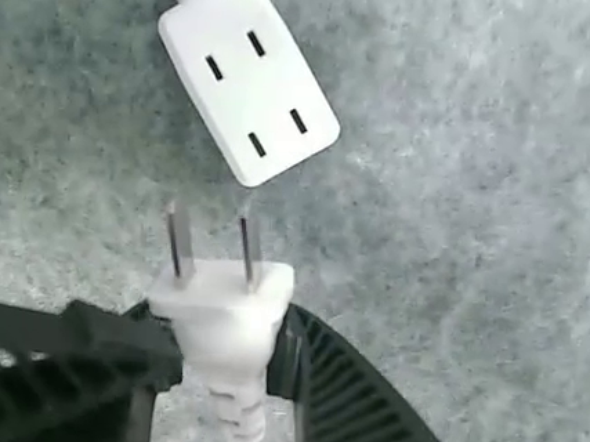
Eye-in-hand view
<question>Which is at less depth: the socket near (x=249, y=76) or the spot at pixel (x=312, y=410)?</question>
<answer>the spot at pixel (x=312, y=410)</answer>
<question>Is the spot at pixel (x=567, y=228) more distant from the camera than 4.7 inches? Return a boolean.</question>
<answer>true</answer>
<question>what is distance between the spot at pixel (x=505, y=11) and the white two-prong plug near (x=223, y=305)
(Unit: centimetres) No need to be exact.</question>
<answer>13 centimetres</answer>
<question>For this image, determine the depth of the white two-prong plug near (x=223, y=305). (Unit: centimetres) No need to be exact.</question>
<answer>12 centimetres</answer>
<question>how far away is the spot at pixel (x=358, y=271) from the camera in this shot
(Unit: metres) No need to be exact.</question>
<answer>0.20 metres</answer>
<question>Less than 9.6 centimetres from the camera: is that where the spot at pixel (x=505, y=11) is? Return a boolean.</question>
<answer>false</answer>
